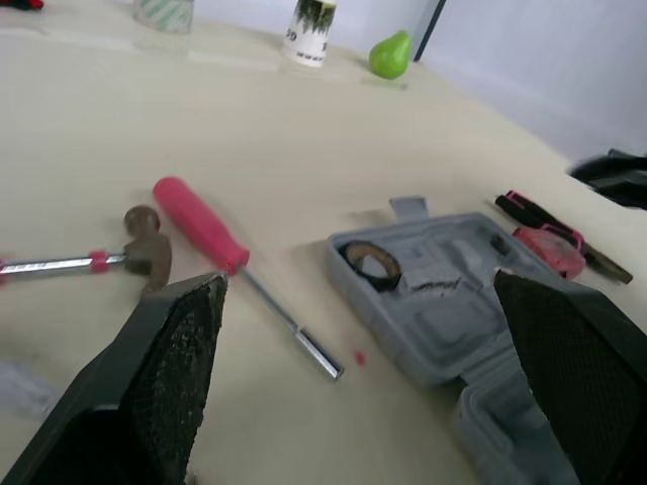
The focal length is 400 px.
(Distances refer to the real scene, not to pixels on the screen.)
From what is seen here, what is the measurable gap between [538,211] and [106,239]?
1.376 feet

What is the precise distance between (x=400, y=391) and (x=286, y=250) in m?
0.11

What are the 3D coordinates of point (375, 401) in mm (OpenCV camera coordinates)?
(23, 77, 194)

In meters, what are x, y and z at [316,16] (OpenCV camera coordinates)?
(-0.018, -0.350, 0.607)

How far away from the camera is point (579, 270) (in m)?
0.37

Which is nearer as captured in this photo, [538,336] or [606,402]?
[606,402]

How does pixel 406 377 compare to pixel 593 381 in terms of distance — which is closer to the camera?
pixel 593 381

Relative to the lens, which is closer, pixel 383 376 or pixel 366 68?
pixel 383 376

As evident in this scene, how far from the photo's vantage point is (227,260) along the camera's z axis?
22.1 cm

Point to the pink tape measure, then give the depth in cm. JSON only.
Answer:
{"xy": [551, 250], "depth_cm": 37.0}

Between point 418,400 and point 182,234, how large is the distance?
0.524 ft

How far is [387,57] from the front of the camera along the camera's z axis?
71.3 centimetres

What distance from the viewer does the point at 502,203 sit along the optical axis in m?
0.44

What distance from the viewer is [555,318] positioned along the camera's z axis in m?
0.08

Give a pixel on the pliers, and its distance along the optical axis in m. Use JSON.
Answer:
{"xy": [541, 214], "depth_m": 0.435}

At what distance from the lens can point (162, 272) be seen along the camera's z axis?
195 millimetres

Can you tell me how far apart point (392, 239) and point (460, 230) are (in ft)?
0.29

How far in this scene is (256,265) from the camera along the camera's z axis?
235mm

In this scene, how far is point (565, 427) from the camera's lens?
0.244ft
